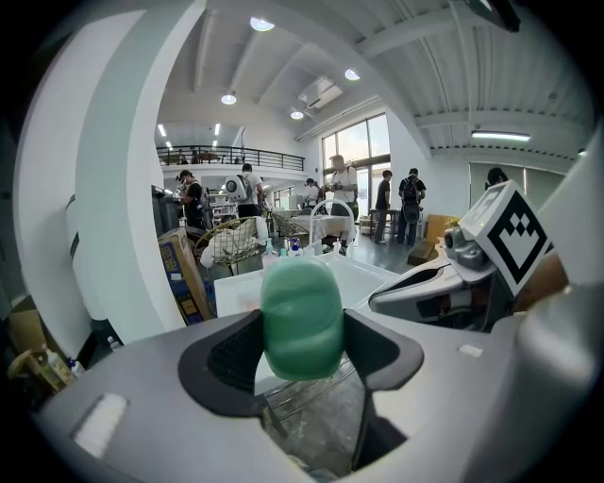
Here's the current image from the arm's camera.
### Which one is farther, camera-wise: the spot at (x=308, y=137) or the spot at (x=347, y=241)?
the spot at (x=308, y=137)

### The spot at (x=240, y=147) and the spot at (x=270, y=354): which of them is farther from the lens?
the spot at (x=240, y=147)

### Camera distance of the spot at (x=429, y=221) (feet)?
roughly 11.1 ft

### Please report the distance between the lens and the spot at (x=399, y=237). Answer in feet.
roughly 11.2 ft

